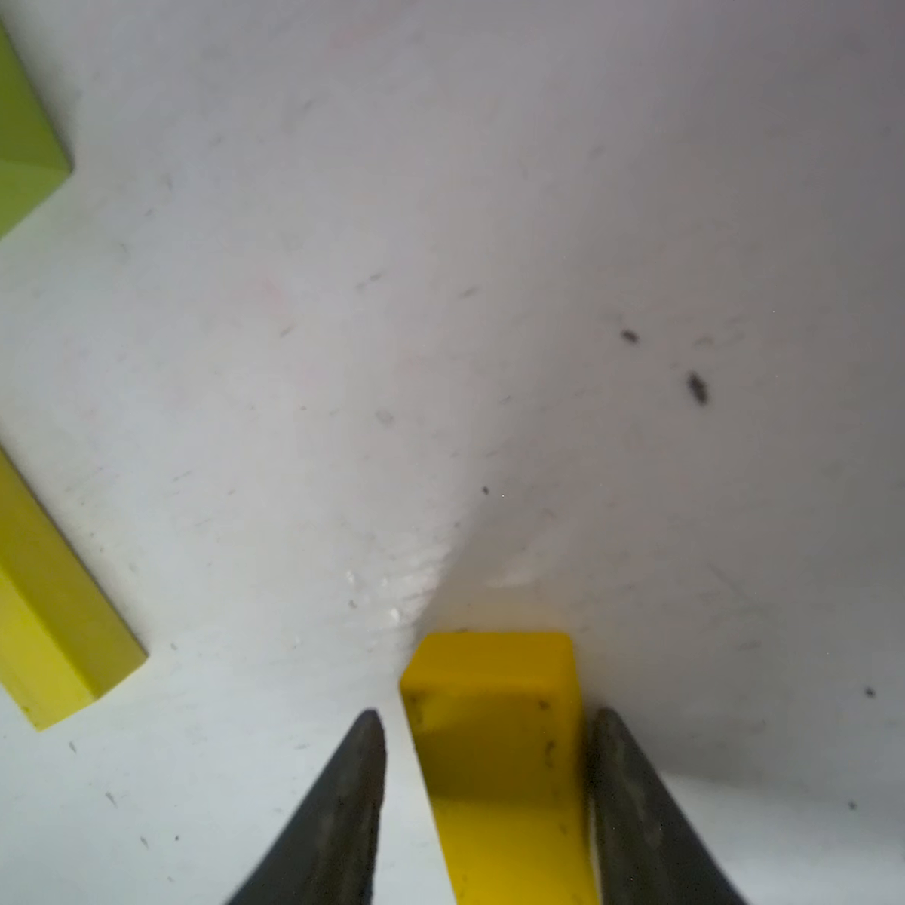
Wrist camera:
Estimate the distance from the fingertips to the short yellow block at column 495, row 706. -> approx 2.0 cm
